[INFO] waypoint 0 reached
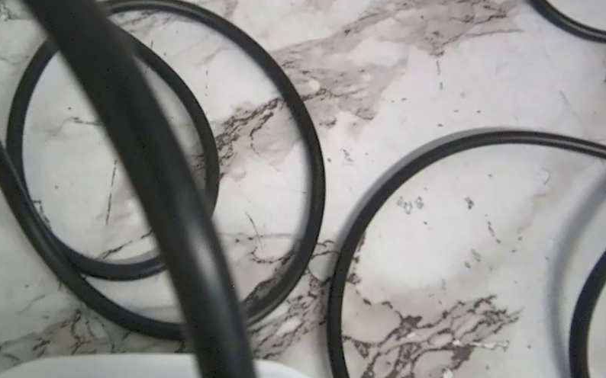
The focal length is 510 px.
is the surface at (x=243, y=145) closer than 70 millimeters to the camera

No

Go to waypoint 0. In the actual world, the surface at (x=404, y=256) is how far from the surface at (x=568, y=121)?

Measured point to point, the surface at (x=404, y=256) and the surface at (x=568, y=121) are 94 millimeters apart.

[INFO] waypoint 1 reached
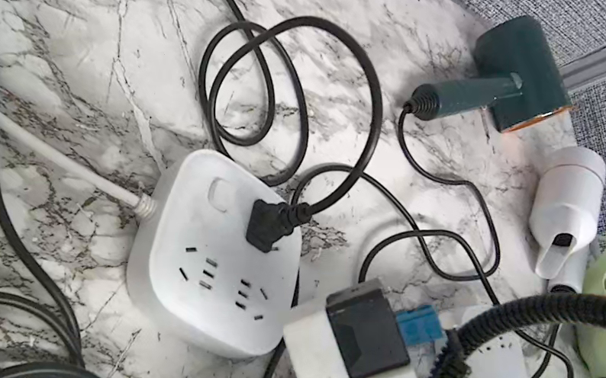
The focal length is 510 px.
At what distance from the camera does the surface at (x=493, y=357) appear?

The surface at (x=493, y=357) has a depth from the camera of 456 millimeters.

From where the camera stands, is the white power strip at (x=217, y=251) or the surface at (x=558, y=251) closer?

Depth-wise, of the white power strip at (x=217, y=251) and the surface at (x=558, y=251), the nearer is the white power strip at (x=217, y=251).

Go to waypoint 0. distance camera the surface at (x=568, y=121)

The surface at (x=568, y=121) is at a depth of 223 millimeters.

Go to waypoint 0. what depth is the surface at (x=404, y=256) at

The surface at (x=404, y=256) appears at a camera distance of 178 millimeters.

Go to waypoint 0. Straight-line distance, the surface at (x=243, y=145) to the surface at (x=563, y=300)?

Measured in 3D, the distance from the surface at (x=243, y=145) to the surface at (x=563, y=300) is 119 millimeters.

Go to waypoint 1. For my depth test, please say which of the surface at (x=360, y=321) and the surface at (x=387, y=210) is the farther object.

Of the two, the surface at (x=360, y=321) and the surface at (x=387, y=210), the farther is the surface at (x=387, y=210).

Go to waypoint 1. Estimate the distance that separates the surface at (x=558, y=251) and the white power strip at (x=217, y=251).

Taking depth into account, the surface at (x=558, y=251) and the white power strip at (x=217, y=251) are 458 millimeters apart.

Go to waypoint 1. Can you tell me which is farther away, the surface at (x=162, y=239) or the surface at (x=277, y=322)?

In terms of distance to the camera, between the surface at (x=162, y=239) and the surface at (x=277, y=322) the larger belongs to the surface at (x=277, y=322).

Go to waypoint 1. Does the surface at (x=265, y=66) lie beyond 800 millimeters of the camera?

No

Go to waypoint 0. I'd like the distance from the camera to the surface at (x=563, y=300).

From the lens, the surface at (x=563, y=300) is about 190 millimeters away.

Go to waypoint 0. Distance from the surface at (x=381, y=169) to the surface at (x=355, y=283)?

Straight-line distance, the surface at (x=355, y=283) to the surface at (x=381, y=169): 41 millimeters.

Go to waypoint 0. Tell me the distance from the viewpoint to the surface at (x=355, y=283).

Relative to the camera, the surface at (x=355, y=283) sits at a depth of 169 millimeters.

